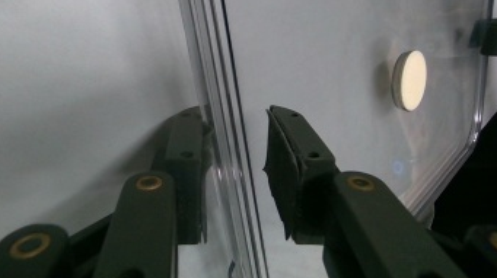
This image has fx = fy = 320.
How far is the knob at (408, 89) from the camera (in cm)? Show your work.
True size ≈ 3.7 cm
Opposite edges: (408, 51), (408, 111)
Apparent size = 111 - 51 = 60 px
Distance from the camera = focal length · true size / apparent size = 320 · 3.7 / 60 = 19.7 cm
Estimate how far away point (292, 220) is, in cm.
7.8
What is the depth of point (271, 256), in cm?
12.1
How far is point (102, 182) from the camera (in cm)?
7.8
